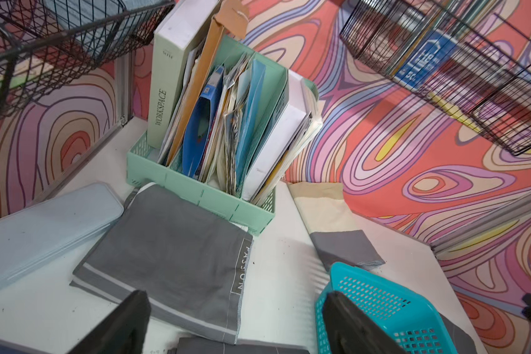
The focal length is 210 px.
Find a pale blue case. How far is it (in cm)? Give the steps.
Pixel: (32, 234)
Edge pixels: (26, 208), (49, 262)
Size in pixels = sqrt((49 - 26)**2 + (262 - 208)**2) = 59 px
Real size ~ 9.1 cm
Depth = focal length * real size / size in pixels = 210 * 9.1 / 59 = 32.4 cm
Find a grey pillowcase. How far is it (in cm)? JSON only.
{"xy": [169, 256], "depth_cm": 40.0}
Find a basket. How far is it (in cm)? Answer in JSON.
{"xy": [389, 302], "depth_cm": 45.0}
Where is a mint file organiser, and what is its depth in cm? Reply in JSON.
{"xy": [218, 197], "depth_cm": 44.4}
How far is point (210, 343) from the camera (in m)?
0.340
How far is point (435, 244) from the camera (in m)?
0.803
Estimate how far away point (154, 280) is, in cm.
36.6
